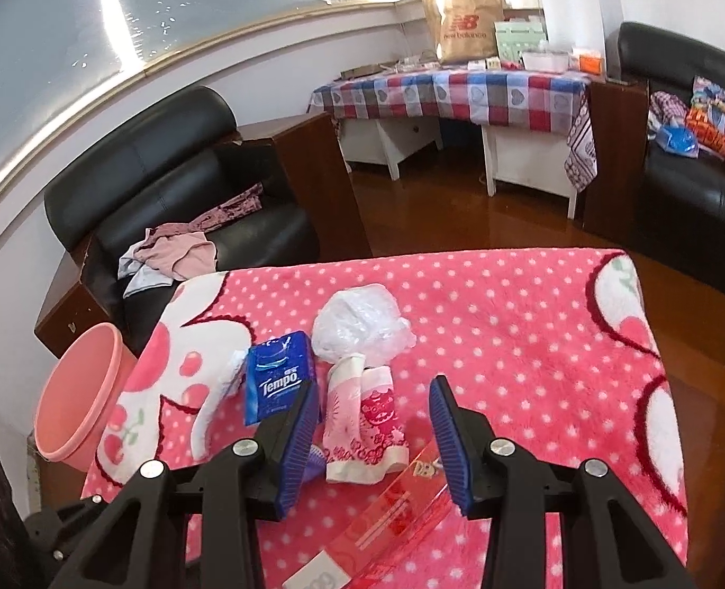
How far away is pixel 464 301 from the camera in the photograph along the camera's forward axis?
0.835ft

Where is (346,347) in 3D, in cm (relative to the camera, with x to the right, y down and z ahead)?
(-1.0, 3.5, 21.5)

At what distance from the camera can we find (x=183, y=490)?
61 millimetres

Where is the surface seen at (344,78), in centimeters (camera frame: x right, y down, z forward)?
(-10.6, -114.6, 145.2)

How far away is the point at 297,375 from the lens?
0.225 meters

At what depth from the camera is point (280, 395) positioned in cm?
21.5

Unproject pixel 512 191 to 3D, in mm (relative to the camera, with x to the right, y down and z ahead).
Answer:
(631, -441, 1230)

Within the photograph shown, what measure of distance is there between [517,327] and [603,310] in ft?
0.242

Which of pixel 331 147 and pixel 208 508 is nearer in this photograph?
pixel 208 508

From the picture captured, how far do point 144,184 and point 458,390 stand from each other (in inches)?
46.30

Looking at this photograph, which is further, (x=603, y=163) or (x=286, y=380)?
(x=603, y=163)

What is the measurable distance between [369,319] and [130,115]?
1342 mm

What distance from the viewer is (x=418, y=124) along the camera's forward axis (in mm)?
1530

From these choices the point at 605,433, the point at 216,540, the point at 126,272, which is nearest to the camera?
the point at 216,540

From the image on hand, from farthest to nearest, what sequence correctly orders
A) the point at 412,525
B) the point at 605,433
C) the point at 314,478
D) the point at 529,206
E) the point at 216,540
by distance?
the point at 529,206
the point at 314,478
the point at 605,433
the point at 412,525
the point at 216,540

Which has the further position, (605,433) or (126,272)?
(126,272)

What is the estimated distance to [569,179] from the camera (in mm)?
852

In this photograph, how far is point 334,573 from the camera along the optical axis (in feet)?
0.377

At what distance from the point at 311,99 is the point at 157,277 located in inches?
49.28

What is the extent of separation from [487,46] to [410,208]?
841 mm

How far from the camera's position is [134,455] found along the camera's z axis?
23.3 centimetres

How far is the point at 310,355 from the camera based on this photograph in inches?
9.65

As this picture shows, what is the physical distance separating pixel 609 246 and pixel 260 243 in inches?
42.16
